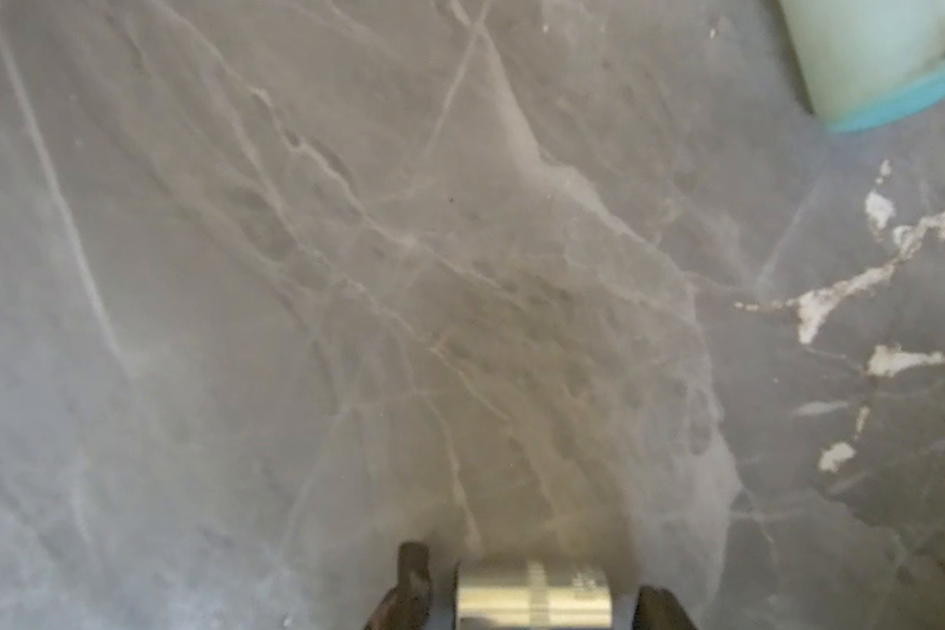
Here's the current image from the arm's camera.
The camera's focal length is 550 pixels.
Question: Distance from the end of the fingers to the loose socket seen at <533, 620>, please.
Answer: 0.7 centimeters

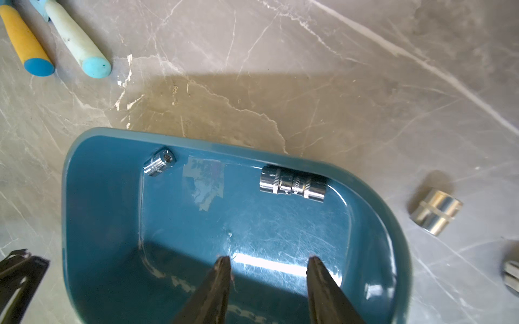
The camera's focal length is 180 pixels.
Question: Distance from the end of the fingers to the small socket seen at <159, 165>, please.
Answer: 13.9 centimeters

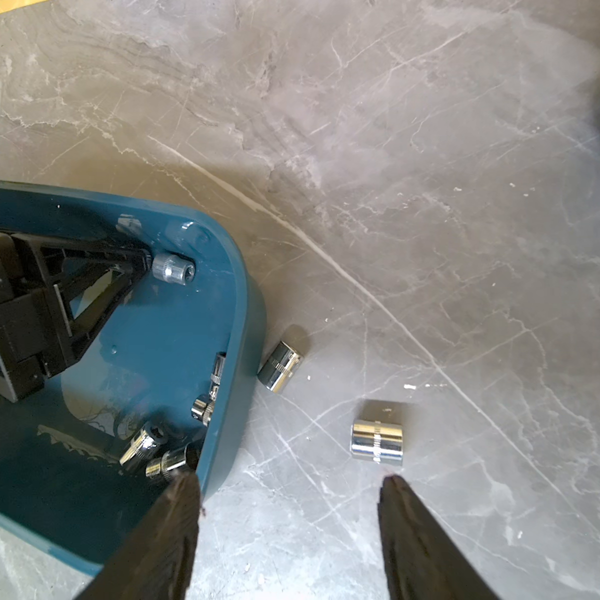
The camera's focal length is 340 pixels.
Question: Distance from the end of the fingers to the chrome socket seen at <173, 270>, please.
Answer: 16.6 centimeters

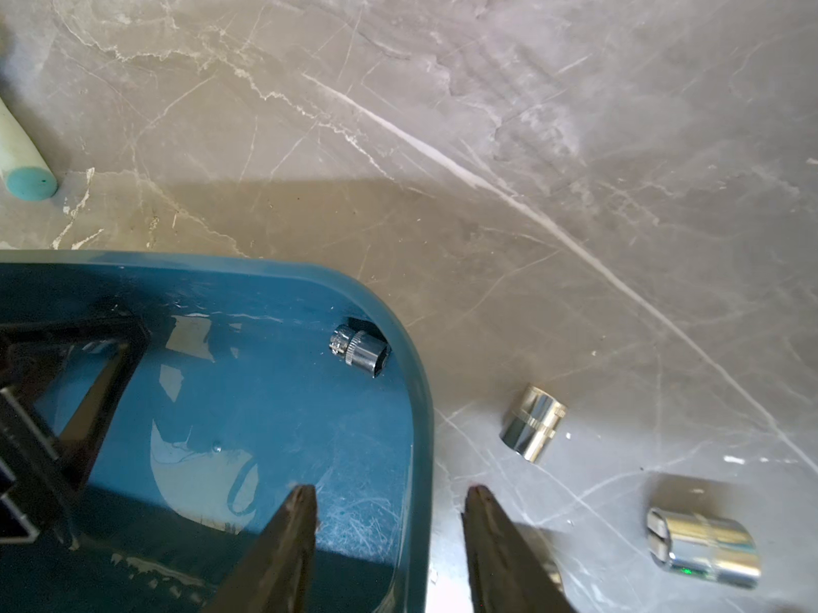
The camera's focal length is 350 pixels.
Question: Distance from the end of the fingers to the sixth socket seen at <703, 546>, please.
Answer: 11.8 centimeters

